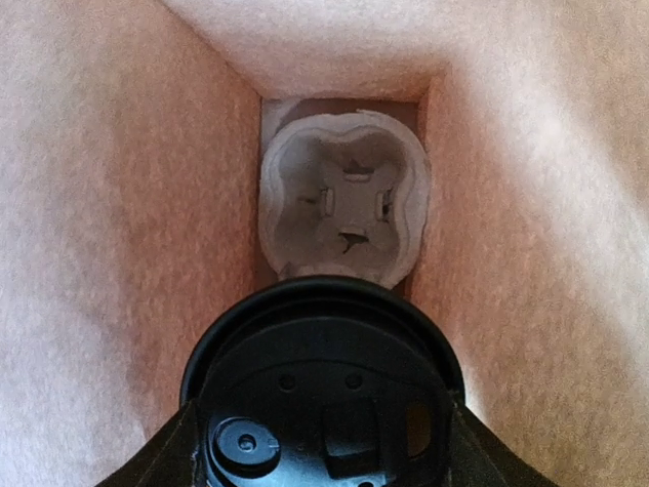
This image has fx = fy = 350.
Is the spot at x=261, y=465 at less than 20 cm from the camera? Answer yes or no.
Yes.
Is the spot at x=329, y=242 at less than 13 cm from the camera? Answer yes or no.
No.
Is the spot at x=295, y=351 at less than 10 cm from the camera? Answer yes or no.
Yes.
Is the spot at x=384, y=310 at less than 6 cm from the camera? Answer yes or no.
No.
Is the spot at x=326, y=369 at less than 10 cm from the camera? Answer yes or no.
Yes.
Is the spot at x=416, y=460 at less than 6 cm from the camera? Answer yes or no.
No.
